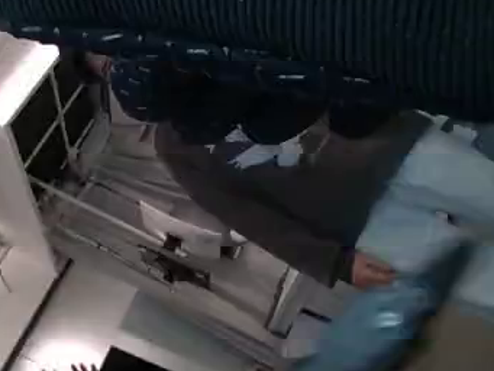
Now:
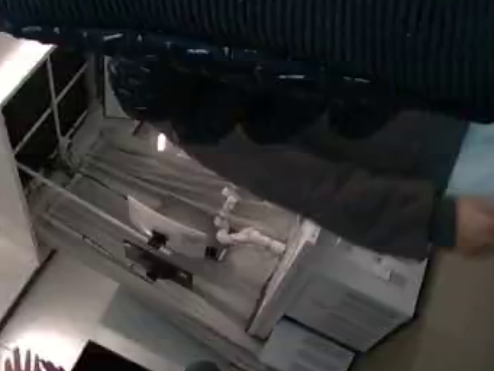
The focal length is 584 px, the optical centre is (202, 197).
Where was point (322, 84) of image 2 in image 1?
on the gripper
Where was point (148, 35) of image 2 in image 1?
on the gripper
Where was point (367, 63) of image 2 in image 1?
on the gripper
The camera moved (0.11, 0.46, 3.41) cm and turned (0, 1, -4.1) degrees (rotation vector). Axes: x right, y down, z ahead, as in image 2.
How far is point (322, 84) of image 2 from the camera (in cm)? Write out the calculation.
Match in image 1: it moves with the camera, so can't triangulate
Depth by eye: about 9.4 cm
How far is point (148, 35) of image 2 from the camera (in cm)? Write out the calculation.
Match in image 1: it moves with the camera, so can't triangulate
Depth by eye: about 9.7 cm
